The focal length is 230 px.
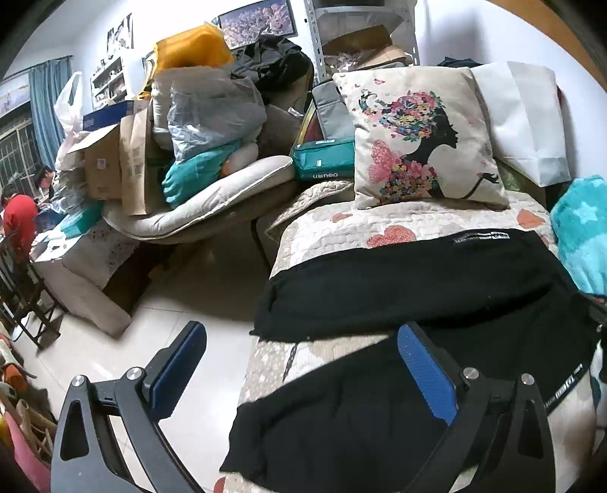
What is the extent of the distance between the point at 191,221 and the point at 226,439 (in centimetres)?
58.2

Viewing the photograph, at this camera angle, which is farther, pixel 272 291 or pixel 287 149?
pixel 287 149

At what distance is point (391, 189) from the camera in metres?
0.445

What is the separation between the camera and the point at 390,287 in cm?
30.1

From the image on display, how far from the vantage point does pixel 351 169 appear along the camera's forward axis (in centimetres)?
51.6

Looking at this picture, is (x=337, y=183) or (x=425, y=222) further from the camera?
(x=337, y=183)

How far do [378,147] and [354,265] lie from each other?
0.847 ft

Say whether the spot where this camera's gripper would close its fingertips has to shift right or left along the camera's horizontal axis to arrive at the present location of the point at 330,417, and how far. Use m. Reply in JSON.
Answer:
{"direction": "right", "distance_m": 0.028}

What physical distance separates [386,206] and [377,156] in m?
0.107

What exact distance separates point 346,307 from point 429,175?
0.320 meters

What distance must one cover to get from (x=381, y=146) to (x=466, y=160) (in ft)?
0.615

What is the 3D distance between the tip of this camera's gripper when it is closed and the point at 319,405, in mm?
140

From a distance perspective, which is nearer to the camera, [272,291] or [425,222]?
[272,291]

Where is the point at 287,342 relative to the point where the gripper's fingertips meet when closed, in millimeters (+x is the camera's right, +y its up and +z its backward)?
(-20, -79, -159)

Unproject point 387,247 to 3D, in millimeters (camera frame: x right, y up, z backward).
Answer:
(139, 12, -362)

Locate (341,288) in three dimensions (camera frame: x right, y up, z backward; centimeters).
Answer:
(5.4, -4.7, -31.9)

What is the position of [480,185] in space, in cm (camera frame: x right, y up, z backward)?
(37.5, 14.7, -36.9)

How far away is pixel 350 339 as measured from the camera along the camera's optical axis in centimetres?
26.3

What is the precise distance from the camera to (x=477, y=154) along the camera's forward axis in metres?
0.359

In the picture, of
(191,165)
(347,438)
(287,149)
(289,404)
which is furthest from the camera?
(287,149)

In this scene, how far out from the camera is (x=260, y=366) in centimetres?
28.5

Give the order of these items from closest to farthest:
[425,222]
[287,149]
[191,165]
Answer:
[425,222], [191,165], [287,149]

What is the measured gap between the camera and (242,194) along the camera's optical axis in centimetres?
49.9

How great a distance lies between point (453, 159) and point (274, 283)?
0.424m

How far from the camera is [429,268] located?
1.014 feet

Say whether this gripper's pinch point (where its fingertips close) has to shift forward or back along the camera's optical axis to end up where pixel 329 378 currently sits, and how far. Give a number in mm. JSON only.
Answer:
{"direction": "forward", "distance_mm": 92}

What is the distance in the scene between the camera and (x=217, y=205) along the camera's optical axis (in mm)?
508
